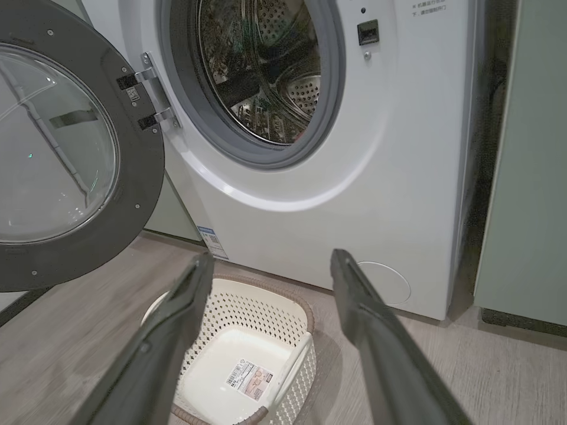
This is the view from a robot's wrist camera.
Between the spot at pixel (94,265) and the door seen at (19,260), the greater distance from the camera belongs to the spot at pixel (94,265).
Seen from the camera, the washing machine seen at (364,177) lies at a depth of forty-one centimetres.
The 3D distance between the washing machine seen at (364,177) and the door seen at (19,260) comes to fifty-six centimetres.
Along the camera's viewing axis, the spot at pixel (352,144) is forty-one centimetres out.
